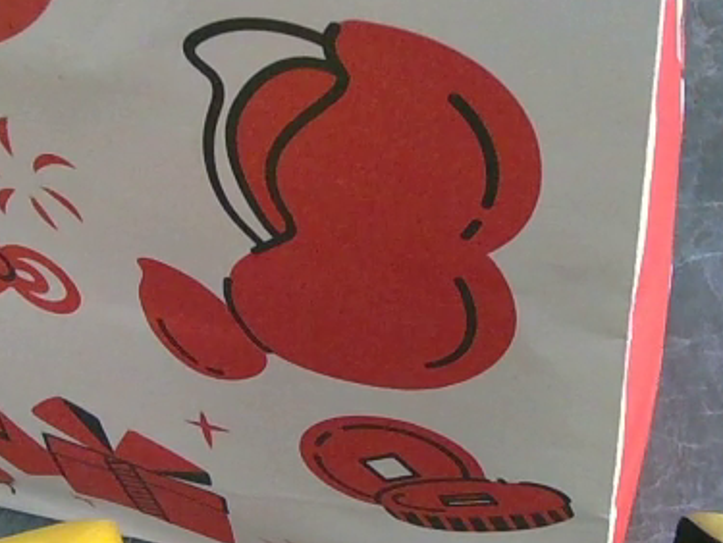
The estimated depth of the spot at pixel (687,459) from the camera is 207 millimetres.
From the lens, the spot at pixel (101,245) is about 120 millimetres away.
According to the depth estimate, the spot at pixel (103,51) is 91 millimetres from the camera.
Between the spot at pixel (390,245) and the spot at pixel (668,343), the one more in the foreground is the spot at pixel (390,245).
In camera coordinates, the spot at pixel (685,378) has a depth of 226 millimetres.
